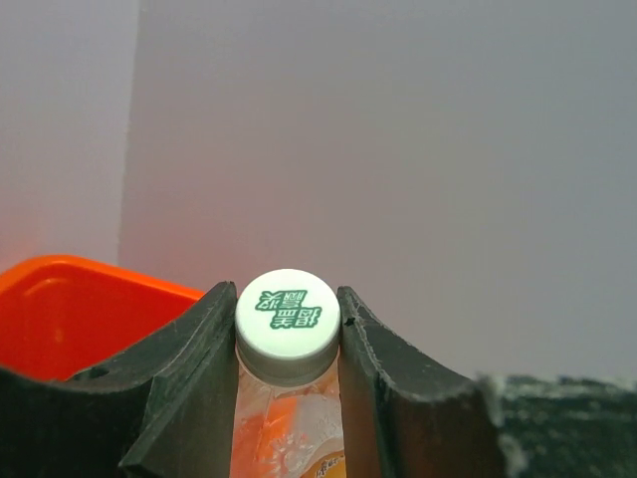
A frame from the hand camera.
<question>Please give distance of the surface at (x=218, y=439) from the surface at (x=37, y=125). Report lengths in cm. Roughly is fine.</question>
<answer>About 42 centimetres.</answer>
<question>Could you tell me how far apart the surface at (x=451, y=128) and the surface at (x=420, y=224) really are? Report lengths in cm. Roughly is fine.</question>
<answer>13 centimetres</answer>
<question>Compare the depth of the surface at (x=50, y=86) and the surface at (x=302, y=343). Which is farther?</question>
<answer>The surface at (x=50, y=86), by depth.</answer>
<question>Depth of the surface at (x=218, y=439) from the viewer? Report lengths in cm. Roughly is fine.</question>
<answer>That's 10 centimetres.</answer>
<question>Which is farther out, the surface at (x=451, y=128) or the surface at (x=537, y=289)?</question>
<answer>The surface at (x=537, y=289) is the farther one.</answer>
